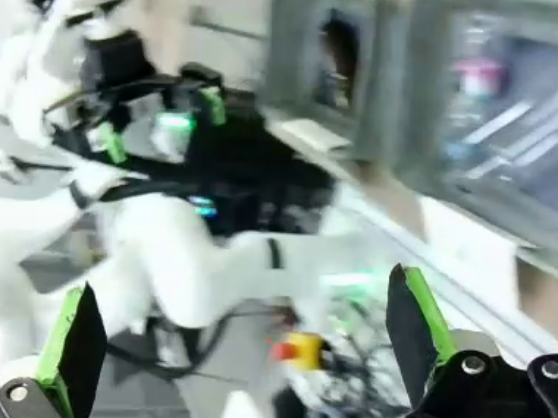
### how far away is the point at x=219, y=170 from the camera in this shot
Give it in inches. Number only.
82.6

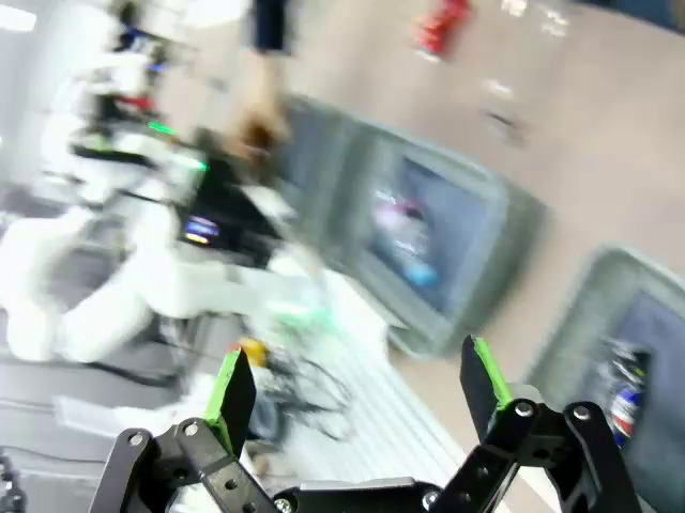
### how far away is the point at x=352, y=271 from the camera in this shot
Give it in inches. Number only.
23.9

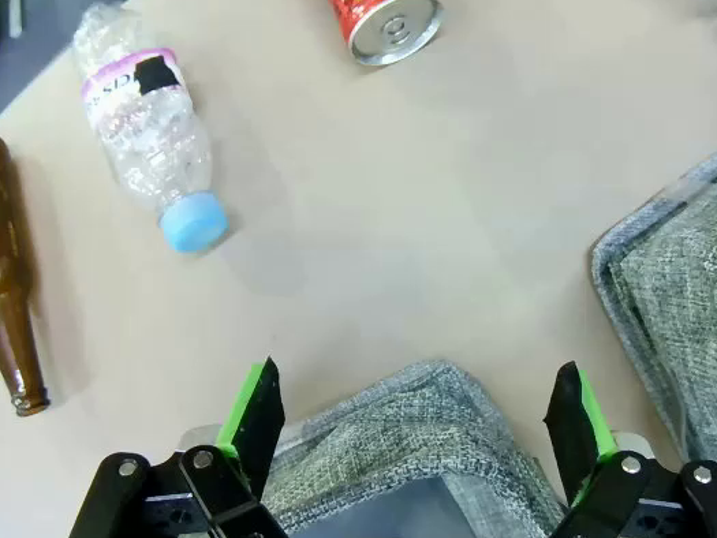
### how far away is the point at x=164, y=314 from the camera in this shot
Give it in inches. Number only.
10.7

